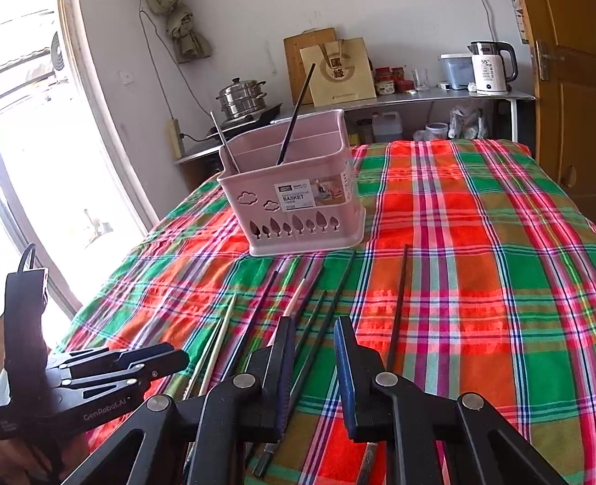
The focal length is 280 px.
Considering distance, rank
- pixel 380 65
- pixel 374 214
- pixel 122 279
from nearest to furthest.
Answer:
pixel 374 214 < pixel 122 279 < pixel 380 65

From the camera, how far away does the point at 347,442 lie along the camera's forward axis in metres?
0.147

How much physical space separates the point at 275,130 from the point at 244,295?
213mm

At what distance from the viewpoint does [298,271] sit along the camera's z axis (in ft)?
1.004

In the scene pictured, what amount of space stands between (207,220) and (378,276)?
1.147 ft

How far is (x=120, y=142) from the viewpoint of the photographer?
116.7cm

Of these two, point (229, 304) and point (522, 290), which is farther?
point (229, 304)

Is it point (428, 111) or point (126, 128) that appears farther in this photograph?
point (428, 111)

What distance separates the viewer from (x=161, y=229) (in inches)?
21.55

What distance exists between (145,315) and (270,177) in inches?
9.46

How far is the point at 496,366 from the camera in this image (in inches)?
5.85

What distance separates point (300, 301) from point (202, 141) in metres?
1.643

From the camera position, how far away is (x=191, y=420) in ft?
0.209

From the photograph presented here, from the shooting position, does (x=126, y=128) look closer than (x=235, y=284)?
No

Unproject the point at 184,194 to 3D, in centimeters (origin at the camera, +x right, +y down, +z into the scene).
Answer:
(-67.2, -28.6, 157.0)

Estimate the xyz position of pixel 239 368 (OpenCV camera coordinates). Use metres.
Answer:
(-0.051, 0.107, 0.223)

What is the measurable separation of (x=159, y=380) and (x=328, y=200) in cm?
25.3

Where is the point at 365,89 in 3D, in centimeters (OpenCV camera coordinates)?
(31.6, -74.1, 119.2)

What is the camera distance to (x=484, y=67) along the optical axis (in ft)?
2.591

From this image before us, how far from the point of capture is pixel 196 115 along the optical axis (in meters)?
1.600

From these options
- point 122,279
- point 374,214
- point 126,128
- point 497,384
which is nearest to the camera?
point 497,384

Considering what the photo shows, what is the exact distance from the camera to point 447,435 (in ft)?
0.184

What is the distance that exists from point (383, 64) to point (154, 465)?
1696 millimetres
